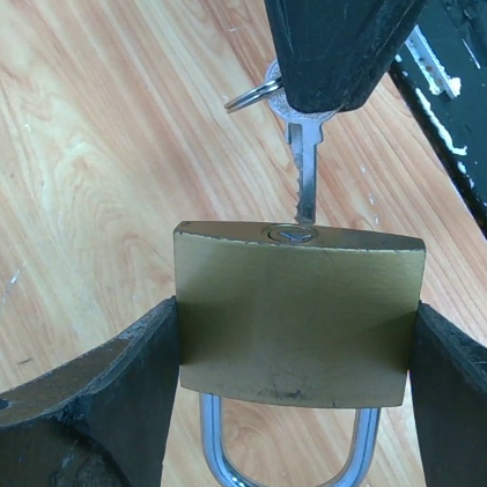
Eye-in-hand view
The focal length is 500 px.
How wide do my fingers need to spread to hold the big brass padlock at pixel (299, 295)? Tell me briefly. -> 6.4 cm or so.
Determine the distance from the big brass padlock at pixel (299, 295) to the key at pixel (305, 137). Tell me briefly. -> Approximately 4.2 cm.
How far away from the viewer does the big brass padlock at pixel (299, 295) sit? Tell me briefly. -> About 13.0 cm.
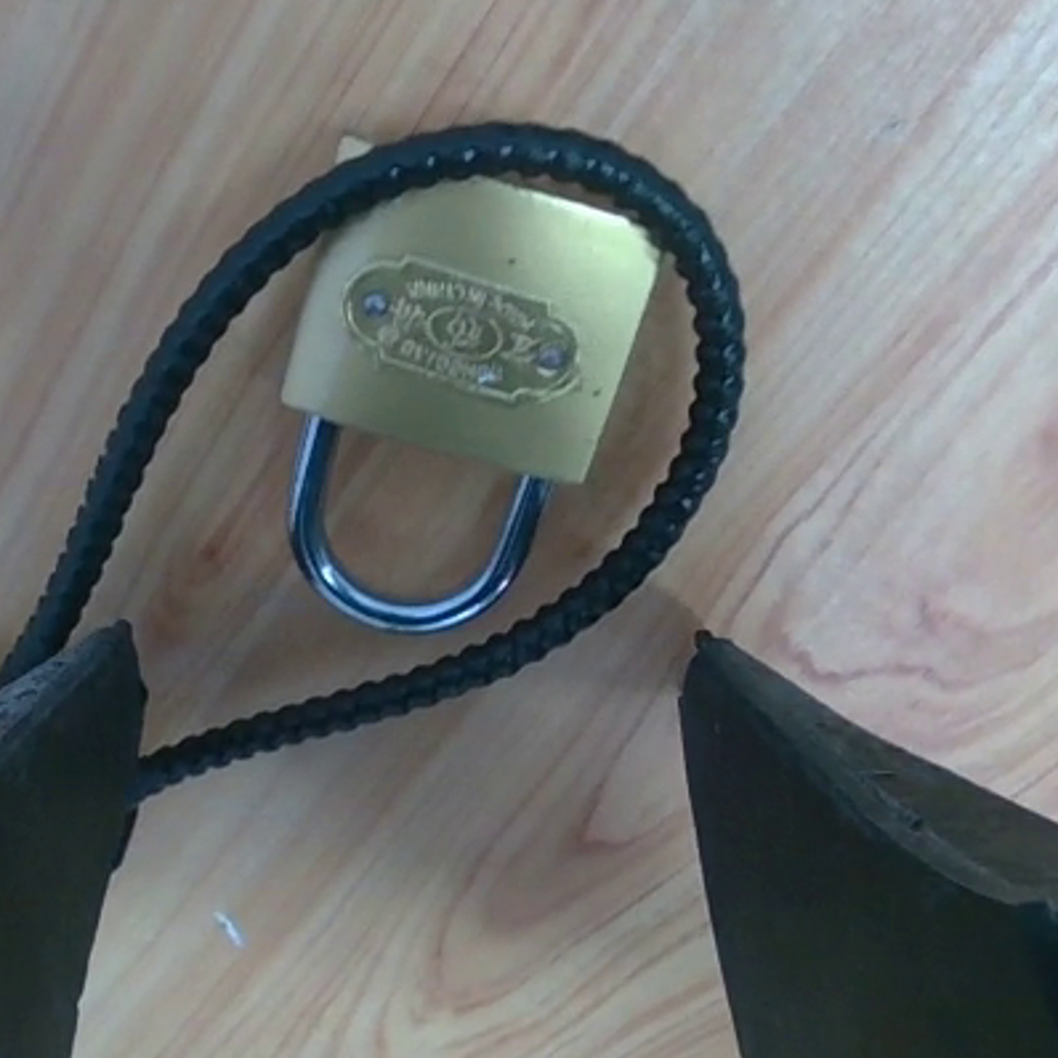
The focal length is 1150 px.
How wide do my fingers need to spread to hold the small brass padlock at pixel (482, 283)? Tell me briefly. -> 3.6 cm or so.
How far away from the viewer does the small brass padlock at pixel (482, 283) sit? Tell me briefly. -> About 12.3 cm.
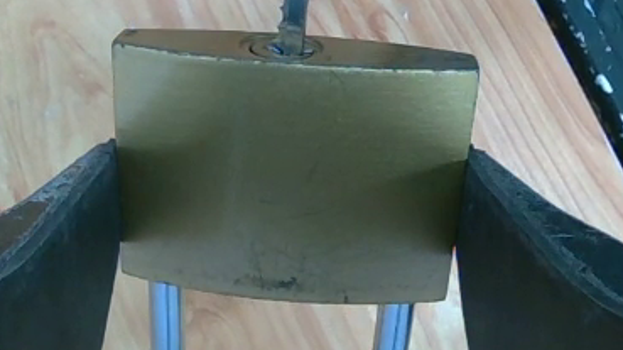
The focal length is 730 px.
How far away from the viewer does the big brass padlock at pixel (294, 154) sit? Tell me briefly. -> About 13.1 cm.
